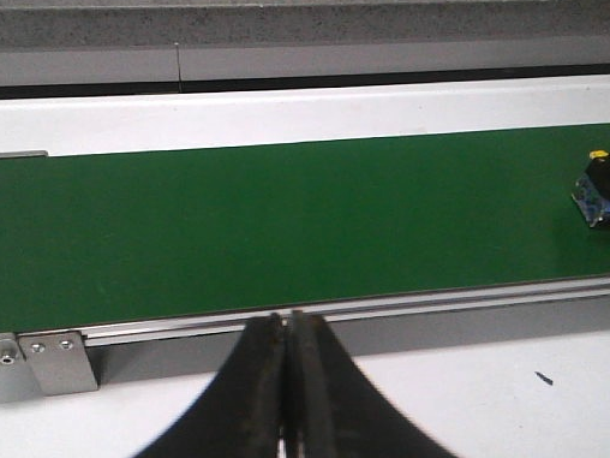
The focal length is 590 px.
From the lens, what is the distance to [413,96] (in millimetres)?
617

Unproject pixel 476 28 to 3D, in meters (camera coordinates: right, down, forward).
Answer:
(0.168, -0.197, 0.586)

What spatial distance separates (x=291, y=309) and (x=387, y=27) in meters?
0.335

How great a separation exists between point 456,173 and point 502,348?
0.424ft

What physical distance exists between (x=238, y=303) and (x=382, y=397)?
27.3 cm

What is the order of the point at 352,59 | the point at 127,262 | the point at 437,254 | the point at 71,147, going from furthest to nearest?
1. the point at 352,59
2. the point at 71,147
3. the point at 437,254
4. the point at 127,262

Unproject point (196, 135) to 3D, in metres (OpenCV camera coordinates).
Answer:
(-0.103, -0.089, 0.553)

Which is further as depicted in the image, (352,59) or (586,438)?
(352,59)

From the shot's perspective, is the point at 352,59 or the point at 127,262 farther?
the point at 352,59

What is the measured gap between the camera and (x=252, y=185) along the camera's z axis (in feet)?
1.373

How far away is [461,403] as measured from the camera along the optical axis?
0.397m

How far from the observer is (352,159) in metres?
0.446

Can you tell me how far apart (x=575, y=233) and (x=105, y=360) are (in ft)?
1.076

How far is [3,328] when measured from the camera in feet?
1.075

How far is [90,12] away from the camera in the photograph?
51.1cm

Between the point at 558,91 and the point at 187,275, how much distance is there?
1.559ft

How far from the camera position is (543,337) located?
435mm

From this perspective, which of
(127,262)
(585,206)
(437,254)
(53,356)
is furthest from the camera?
(585,206)

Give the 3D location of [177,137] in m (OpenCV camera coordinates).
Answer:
(-0.120, -0.086, 0.549)

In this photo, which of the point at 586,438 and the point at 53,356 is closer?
the point at 53,356

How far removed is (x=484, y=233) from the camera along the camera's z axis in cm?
40.3

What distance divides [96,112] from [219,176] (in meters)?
0.212

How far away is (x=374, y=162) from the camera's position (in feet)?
1.458
